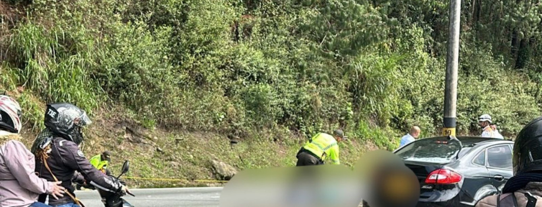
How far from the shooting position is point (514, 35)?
2778cm

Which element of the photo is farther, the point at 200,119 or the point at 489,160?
the point at 200,119

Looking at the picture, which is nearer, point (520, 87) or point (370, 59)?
point (370, 59)

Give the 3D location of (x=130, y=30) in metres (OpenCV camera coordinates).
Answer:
(-3.94, -2.05, 15.05)

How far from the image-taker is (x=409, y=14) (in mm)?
23969

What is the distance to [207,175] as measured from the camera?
13.7 meters

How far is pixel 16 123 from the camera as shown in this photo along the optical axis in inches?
158

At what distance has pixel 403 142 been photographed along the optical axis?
1136cm

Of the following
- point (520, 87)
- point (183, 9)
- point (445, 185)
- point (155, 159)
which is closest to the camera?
point (445, 185)

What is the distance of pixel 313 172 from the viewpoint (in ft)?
10.2

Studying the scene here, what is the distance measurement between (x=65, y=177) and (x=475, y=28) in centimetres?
2530

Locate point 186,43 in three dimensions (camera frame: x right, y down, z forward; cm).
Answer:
(-252, -180, 1603)

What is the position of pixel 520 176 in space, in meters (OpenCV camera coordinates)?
(1.04, 0.31, 2.25)

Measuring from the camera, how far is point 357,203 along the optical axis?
317 centimetres

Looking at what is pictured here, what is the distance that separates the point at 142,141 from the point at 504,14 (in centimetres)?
1924

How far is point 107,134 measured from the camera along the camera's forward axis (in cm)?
1381

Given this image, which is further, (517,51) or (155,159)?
(517,51)

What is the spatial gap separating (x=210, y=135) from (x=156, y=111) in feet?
5.59

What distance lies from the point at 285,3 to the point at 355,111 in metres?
4.79

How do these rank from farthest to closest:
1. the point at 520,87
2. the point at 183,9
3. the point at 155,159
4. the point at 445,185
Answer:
the point at 520,87, the point at 183,9, the point at 155,159, the point at 445,185

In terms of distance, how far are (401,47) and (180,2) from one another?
1000 centimetres

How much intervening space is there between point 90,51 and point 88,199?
5365 mm

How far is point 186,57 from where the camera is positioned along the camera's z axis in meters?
16.0
